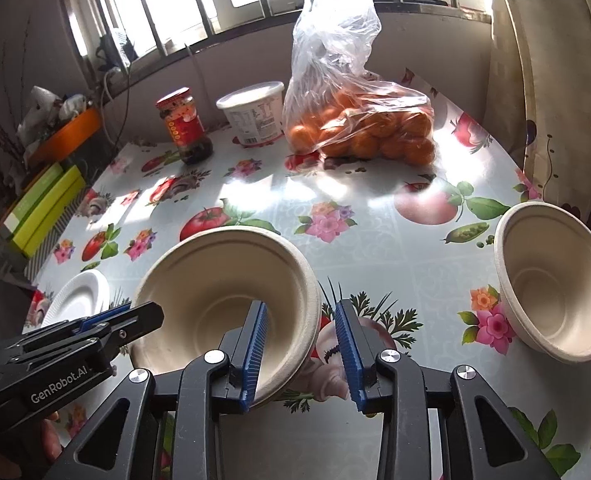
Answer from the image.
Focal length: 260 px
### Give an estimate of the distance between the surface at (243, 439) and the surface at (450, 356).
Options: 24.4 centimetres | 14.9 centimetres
14.9 centimetres

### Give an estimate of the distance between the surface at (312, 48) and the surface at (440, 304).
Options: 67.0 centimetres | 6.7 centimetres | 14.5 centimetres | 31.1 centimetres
31.1 centimetres

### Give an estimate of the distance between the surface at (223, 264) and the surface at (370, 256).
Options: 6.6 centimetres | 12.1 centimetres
12.1 centimetres

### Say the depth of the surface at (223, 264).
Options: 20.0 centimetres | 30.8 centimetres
20.0 centimetres

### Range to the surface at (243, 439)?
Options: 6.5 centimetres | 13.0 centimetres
13.0 centimetres

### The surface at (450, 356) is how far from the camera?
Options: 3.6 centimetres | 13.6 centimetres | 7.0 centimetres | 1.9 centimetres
13.6 centimetres

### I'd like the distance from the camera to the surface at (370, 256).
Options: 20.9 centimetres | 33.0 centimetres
20.9 centimetres

